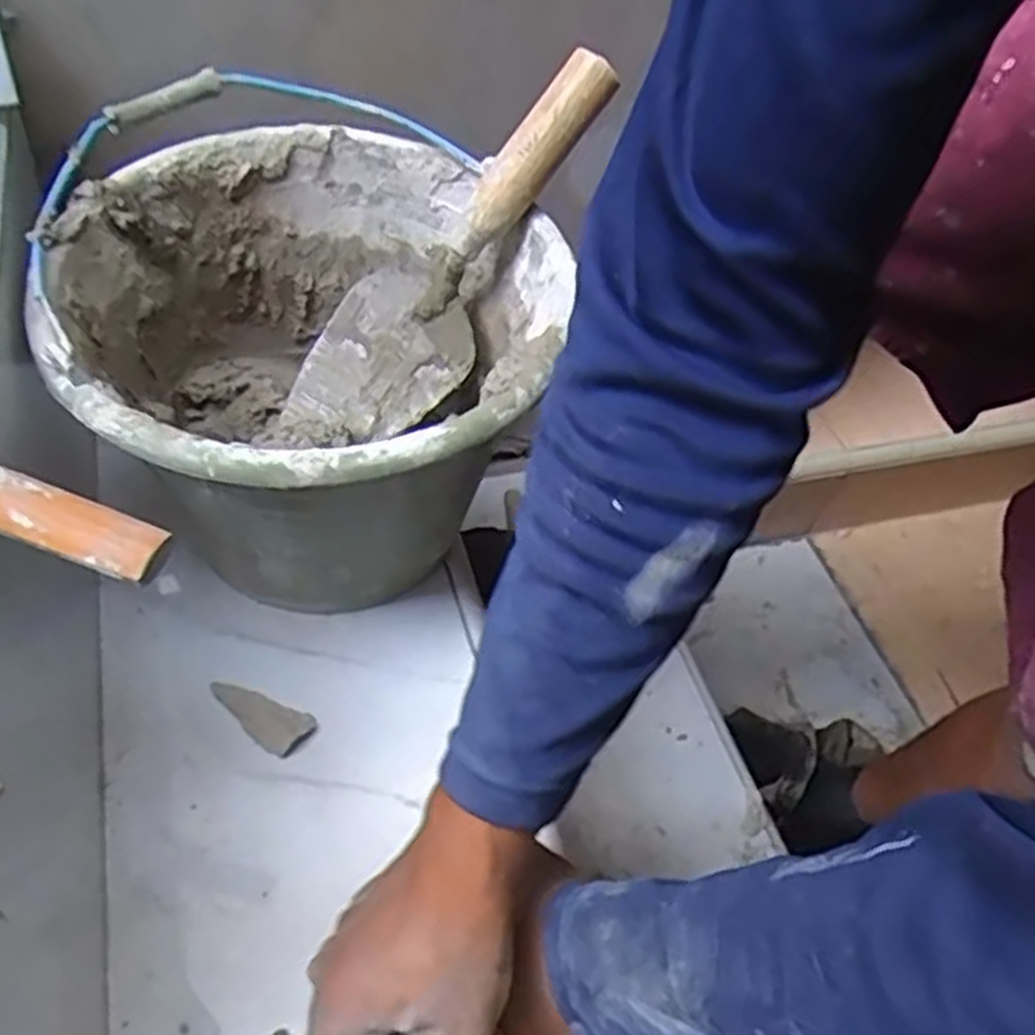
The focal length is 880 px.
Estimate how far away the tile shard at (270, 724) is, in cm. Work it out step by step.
Opposite edges: (209, 686), (315, 731)
True span ≈ 7.2 cm
Span in pixels = √((315 - 209)² + (731 - 686)²) = 115 px
Depth = focal length × true span / span in pixels = 880 × 7.2 / 115 = 55.1 cm
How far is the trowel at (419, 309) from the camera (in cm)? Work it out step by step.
Opposite edges: (619, 83), (281, 441)
True span ≈ 31.2 cm
Span in pixels = √((619 - 281)² + (441 - 83)²) = 492 px
Depth = focal length × true span / span in pixels = 880 × 31.2 / 492 = 55.8 cm
